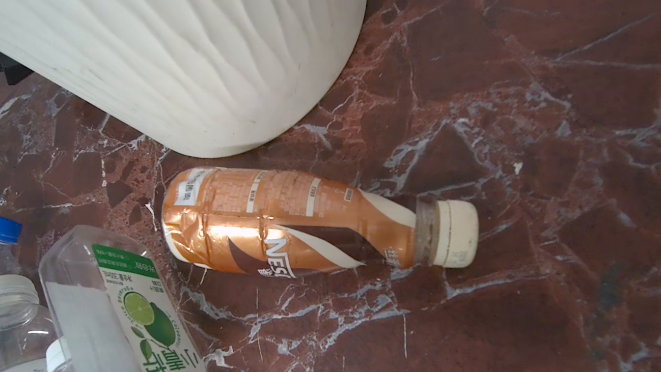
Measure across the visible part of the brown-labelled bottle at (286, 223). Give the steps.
Actual size ~ 16.2 cm
Opposite edges: (162, 218), (478, 232)
Size in pixels = sqrt((478 - 162)**2 + (232 - 218)**2) = 316 px
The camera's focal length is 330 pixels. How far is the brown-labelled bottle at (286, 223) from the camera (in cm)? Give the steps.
Depth = focal length * actual size / size in pixels = 330 * 16.2 / 316 = 16.9 cm
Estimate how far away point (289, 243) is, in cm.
16.6
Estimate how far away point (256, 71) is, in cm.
17.6
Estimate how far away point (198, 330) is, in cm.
23.3
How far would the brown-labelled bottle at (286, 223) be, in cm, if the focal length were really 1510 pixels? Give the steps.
Depth = focal length * actual size / size in pixels = 1510 * 16.2 / 316 = 77.4 cm
